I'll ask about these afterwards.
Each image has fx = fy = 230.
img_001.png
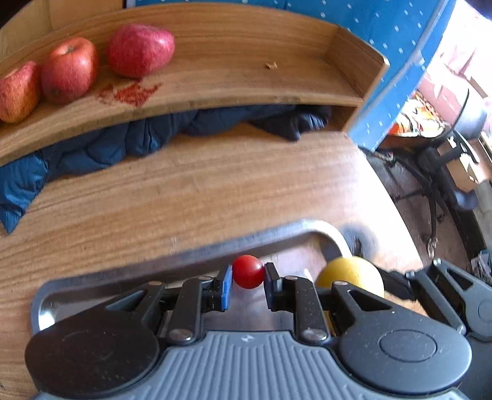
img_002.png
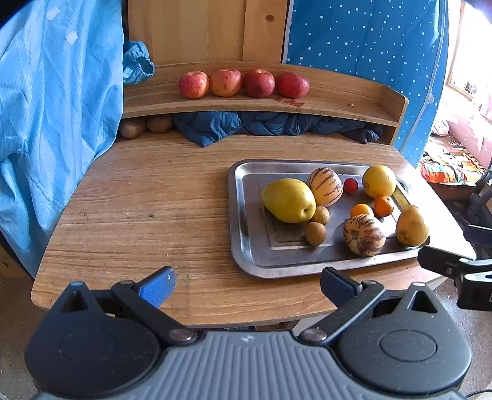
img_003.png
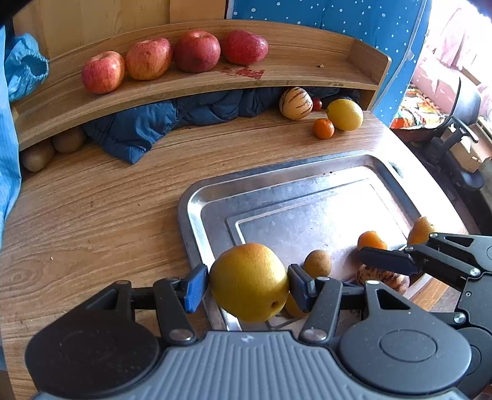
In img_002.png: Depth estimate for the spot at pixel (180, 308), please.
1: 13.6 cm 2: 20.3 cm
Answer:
2
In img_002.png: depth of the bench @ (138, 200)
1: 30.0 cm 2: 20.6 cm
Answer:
1
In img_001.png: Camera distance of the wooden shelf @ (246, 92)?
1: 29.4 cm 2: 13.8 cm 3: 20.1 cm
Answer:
3
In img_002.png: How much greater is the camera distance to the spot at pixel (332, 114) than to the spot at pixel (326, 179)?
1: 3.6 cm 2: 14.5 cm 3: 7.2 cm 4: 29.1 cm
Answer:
2
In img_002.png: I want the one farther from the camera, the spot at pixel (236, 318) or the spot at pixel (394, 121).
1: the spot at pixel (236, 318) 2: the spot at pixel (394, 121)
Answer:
2
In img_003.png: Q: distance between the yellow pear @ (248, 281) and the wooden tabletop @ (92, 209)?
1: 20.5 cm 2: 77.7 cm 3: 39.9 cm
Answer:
1
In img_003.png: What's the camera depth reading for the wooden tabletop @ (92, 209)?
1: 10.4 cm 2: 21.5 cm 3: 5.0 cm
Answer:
2
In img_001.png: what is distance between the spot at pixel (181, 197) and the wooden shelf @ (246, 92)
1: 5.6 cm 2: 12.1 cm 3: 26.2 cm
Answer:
2
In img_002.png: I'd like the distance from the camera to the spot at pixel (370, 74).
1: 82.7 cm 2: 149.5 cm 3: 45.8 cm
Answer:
3
